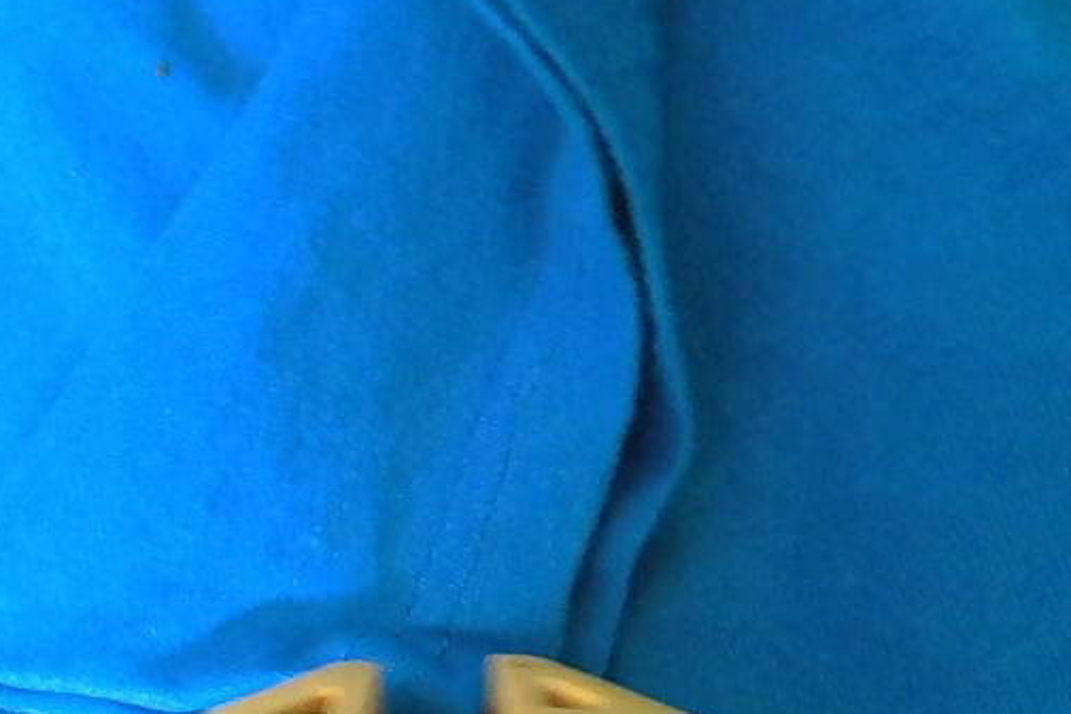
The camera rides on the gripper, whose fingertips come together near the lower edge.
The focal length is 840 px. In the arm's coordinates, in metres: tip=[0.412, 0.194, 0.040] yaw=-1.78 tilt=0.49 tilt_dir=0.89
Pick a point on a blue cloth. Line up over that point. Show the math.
Blue cloth: at (426, 281)
Where the gripper would land: (462, 670)
Gap right in the picture ≈ -0.010 m
Gap up in the picture ≈ 0.045 m
Picture right, in the arm's axes = (cos(yaw), sin(yaw)) = (cos(-1.78), sin(-1.78)) = (-0.208, -0.978)
Picture up, in the arm's axes = (-sin(yaw), cos(yaw)) = (0.978, -0.208)
Move = gap right · picture right + gap up · picture up = -0.010 · (-0.208, -0.978) + 0.045 · (0.978, -0.208) = (0.046, 0.000) m
Target = tip + move = (0.412, 0.194) + (0.046, 0.000) = (0.458, 0.194) m
Distance to move = √(0.046² + 0.000²) = 0.046 m
Already lined up (within 0.02 m)? 0.046 ≥ 0.02, so no
